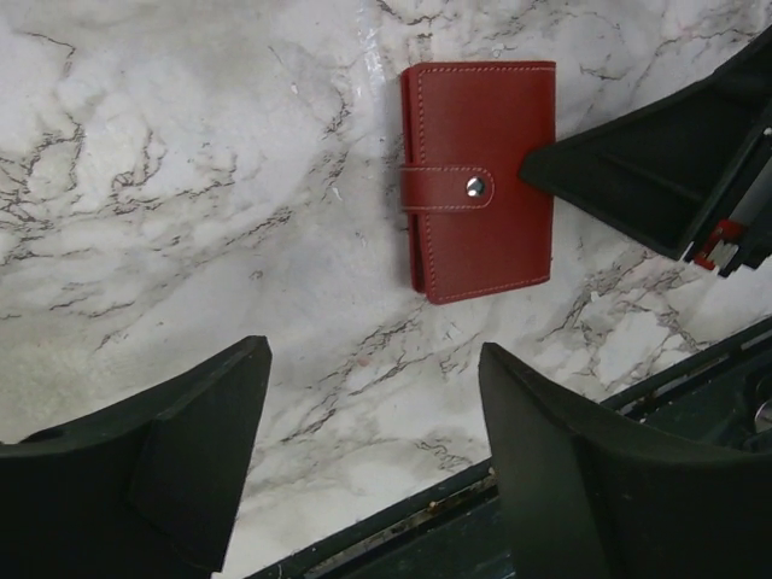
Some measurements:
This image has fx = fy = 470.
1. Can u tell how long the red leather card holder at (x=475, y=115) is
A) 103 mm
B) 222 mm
A) 103 mm
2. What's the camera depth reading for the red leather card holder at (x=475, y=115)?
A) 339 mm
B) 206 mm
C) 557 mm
B) 206 mm
